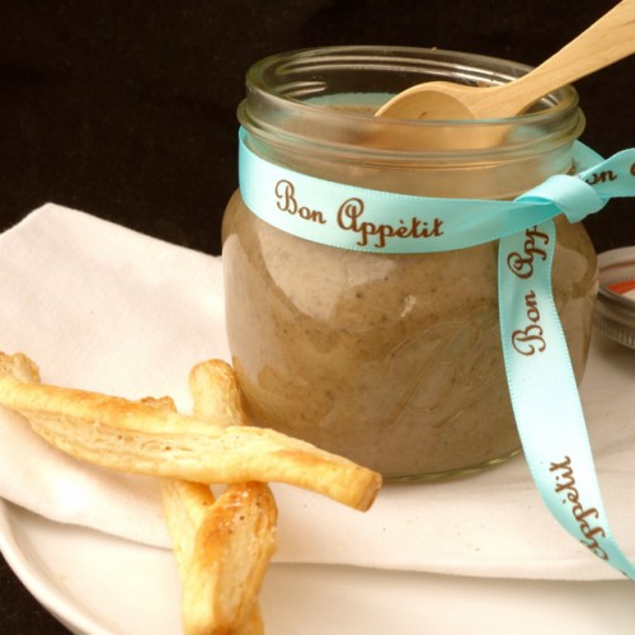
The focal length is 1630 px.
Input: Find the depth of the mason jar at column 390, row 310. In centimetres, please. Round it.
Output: 35 centimeters
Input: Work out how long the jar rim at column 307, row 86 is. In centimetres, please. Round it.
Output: 8 centimeters
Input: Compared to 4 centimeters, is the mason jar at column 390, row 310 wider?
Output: yes
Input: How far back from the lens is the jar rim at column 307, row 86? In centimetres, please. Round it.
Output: 40 centimeters
